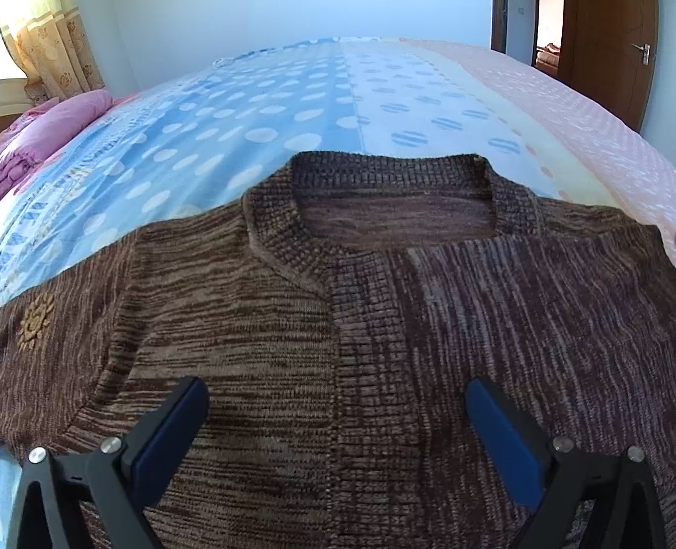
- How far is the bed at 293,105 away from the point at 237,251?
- 25.4 cm
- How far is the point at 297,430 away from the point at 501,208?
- 16.0 cm
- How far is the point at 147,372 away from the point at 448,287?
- 14.4 cm
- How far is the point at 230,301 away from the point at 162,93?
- 80.3 cm
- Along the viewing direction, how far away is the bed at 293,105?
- 33.0 cm
